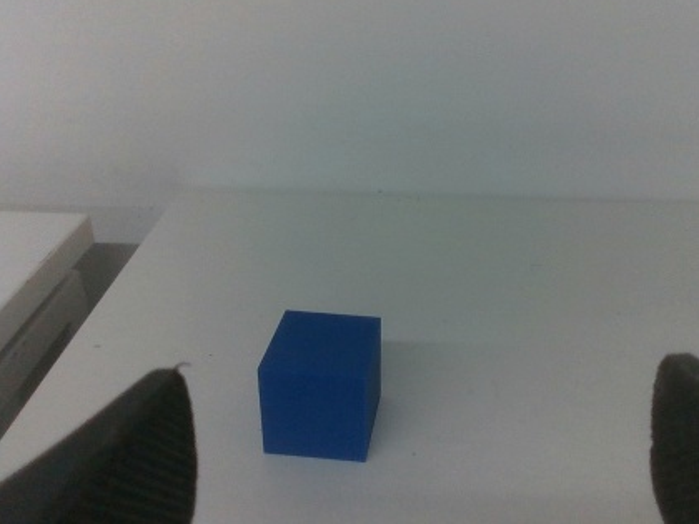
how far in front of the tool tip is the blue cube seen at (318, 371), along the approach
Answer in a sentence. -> Moving straight along its axis, the tool tip reaches the level of the blue cube seen at (318, 371) after 7.6 inches.
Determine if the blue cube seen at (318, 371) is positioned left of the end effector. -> Yes
